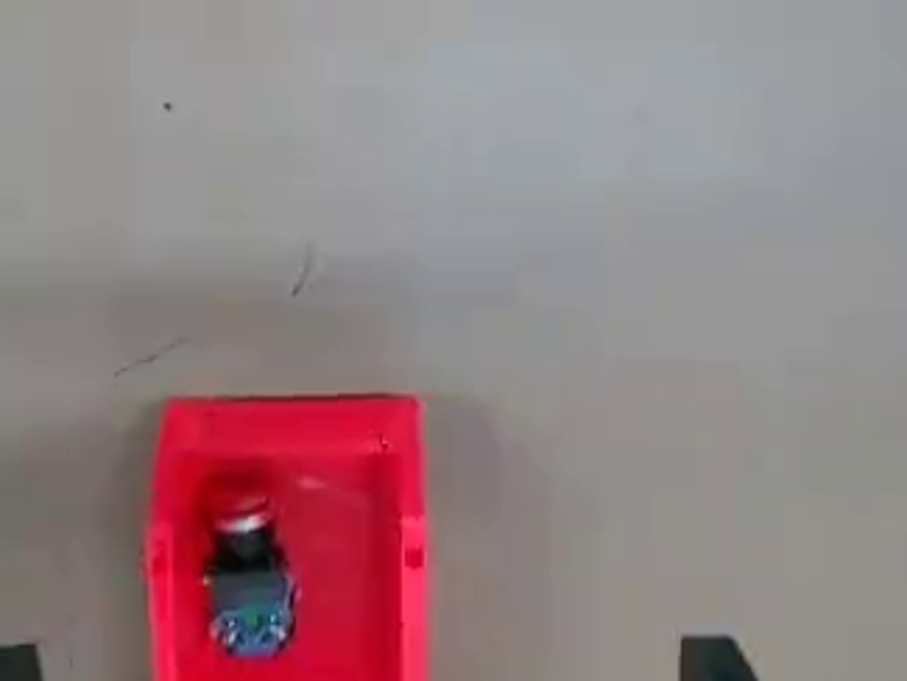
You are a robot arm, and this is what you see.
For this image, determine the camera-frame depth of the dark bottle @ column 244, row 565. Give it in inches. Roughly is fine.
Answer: It's 19 inches away.
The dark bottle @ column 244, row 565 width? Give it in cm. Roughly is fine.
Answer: Somewhere near 4 centimeters.
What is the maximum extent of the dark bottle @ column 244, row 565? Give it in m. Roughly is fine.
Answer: 0.07 meters end to end.
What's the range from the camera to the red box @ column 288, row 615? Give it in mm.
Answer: Approximately 487 millimeters.
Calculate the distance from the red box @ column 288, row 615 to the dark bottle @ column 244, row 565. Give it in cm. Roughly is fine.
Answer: Estimated: 3 centimeters.
